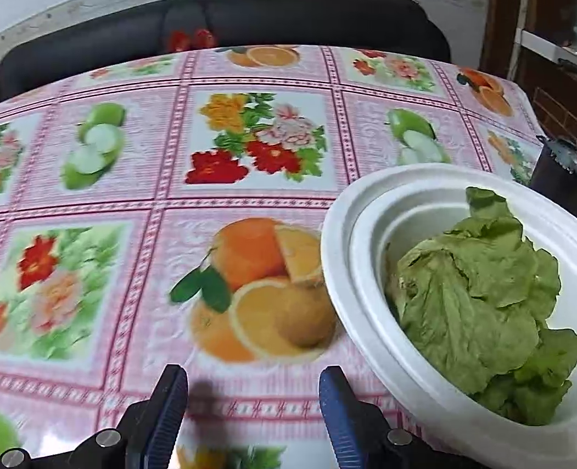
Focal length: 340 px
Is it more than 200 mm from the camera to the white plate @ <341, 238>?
No
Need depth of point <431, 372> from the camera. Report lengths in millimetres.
77 mm
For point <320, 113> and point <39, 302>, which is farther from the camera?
Point <320, 113>
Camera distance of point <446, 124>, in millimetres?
263 mm
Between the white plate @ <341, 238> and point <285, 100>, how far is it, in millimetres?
181 mm
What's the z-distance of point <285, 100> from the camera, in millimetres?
252 mm
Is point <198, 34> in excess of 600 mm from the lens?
Yes
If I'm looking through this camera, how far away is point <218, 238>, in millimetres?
181 mm
